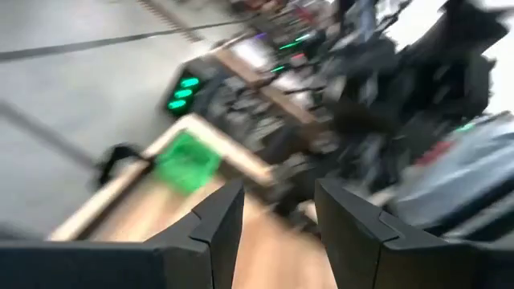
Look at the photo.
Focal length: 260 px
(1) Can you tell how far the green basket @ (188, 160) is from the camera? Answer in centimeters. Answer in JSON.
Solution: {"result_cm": 68.6}
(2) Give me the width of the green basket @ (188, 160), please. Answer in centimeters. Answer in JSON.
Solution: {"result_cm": 13.1}
